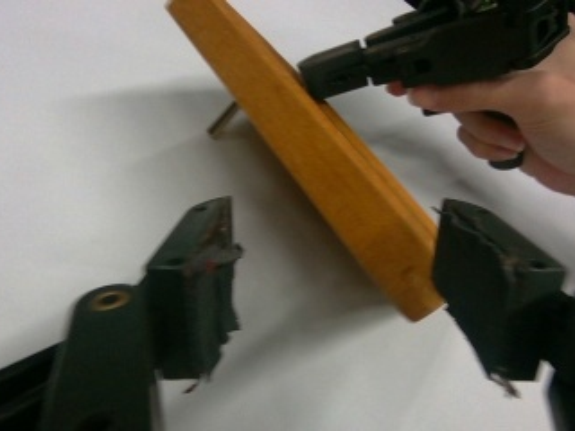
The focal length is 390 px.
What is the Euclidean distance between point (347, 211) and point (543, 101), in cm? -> approx. 13.4 cm
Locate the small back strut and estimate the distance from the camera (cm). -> (223, 119), 23.4 cm
